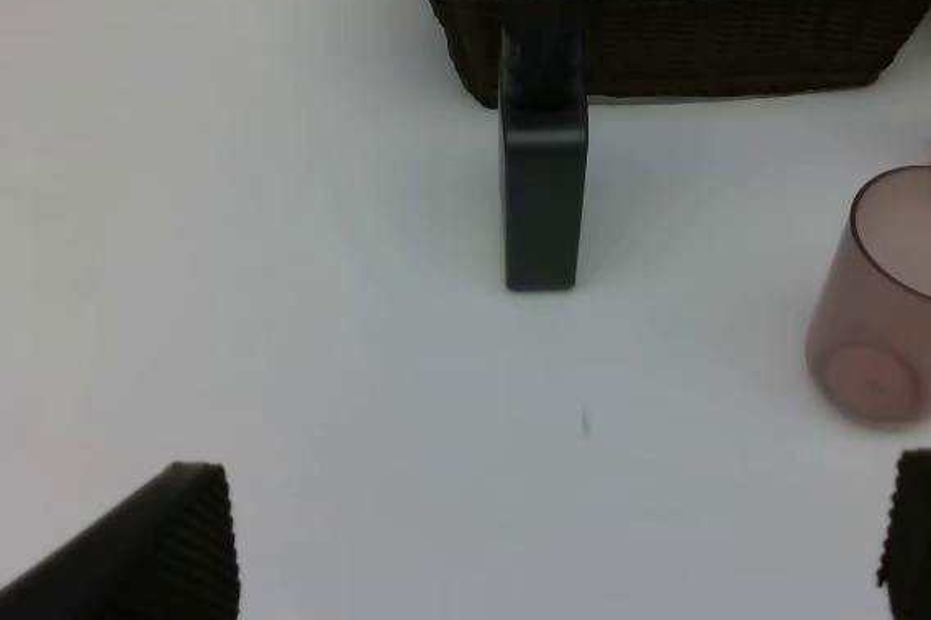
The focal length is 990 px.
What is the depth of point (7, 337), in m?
0.439
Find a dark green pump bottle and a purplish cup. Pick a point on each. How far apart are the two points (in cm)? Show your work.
Dark green pump bottle: pixel (541, 182), depth ≈ 40.2 cm
Purplish cup: pixel (921, 297), depth ≈ 35.1 cm
Offset in the image plane ≈ 14.0 cm
Depth offset = 40.2 - 35.1 = 5.1 cm
Straight-line distance = √(offset in the image plane² + depth offset²) = √(14.0² + 5.1²) = 14.9 cm
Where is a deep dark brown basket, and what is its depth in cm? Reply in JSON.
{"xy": [689, 10], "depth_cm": 48.5}
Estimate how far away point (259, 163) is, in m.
0.511
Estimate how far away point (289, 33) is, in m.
0.578
